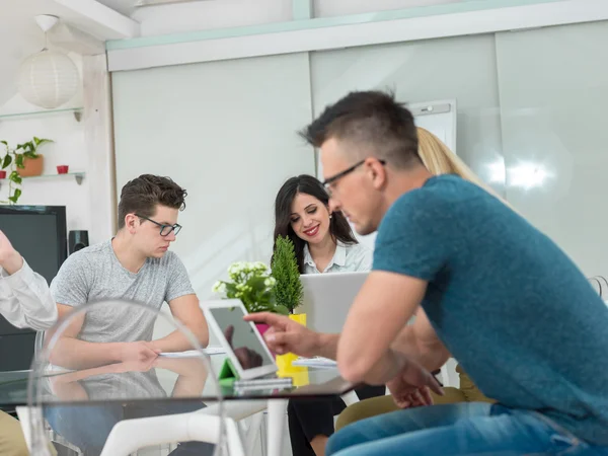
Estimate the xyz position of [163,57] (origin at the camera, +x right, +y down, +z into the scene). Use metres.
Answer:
(-0.92, -1.12, 5.49)

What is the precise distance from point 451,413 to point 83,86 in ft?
14.7

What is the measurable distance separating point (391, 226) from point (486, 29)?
12.6 ft

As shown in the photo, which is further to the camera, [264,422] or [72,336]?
[264,422]

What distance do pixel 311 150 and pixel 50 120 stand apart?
184 centimetres

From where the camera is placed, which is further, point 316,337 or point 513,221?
point 316,337

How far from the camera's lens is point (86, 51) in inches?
215

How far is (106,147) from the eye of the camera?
18.2ft

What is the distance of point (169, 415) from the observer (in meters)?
2.25

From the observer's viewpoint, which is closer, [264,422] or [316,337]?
[316,337]

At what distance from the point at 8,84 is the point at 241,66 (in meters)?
1.61

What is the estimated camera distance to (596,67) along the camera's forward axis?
16.2 feet

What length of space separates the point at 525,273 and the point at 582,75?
3848mm

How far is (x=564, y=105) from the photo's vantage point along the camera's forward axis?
4977 millimetres

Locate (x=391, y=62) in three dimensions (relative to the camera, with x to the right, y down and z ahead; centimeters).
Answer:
(54, -103, 520)

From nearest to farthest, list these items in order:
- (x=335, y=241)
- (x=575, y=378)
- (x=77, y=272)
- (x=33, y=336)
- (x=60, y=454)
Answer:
(x=575, y=378)
(x=60, y=454)
(x=77, y=272)
(x=335, y=241)
(x=33, y=336)

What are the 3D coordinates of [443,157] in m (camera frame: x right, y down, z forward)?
(0.43, -0.22, 2.58)

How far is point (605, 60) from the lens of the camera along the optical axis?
16.2ft

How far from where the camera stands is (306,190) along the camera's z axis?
12.3 ft

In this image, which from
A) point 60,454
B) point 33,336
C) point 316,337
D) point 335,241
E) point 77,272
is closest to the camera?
point 316,337

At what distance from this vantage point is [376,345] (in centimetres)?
145

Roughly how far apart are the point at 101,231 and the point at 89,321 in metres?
2.66

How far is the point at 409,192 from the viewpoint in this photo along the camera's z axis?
1.48 meters
